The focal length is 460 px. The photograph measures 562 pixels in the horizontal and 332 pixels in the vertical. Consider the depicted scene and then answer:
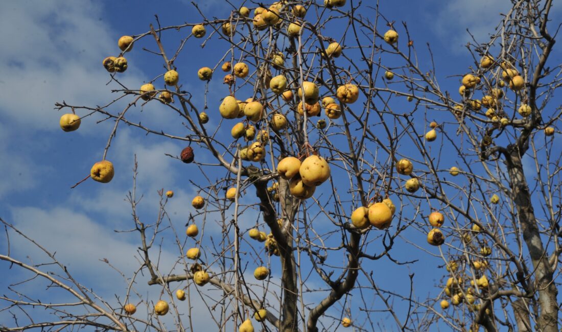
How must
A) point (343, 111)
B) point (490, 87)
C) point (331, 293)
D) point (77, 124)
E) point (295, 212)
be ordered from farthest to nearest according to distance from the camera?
point (490, 87) > point (295, 212) > point (331, 293) > point (77, 124) > point (343, 111)

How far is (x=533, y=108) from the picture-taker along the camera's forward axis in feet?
19.7

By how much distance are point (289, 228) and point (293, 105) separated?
1460 millimetres

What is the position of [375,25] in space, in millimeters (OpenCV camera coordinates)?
(748, -1111, 3650)

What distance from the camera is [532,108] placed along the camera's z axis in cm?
600

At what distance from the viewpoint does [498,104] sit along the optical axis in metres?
6.15

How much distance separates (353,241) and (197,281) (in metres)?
1.87

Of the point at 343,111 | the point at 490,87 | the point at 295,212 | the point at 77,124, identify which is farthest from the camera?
the point at 490,87

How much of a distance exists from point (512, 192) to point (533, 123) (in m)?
0.97

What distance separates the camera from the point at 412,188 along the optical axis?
5219mm

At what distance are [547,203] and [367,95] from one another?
402 centimetres

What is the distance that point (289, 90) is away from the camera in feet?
11.9

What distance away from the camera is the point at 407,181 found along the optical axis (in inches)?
204

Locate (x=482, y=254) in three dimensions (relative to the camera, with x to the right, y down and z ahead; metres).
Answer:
(2.95, 1.29, 6.80)

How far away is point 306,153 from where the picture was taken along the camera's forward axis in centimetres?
233

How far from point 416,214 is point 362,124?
0.96 metres

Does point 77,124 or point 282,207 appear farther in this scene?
point 282,207

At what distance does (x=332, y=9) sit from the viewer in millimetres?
4035

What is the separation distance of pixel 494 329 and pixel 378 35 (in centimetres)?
364

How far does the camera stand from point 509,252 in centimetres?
538

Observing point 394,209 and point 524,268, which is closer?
point 394,209

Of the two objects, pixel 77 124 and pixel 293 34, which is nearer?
pixel 77 124

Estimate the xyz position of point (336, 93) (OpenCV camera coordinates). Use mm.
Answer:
(362, -467, 2990)
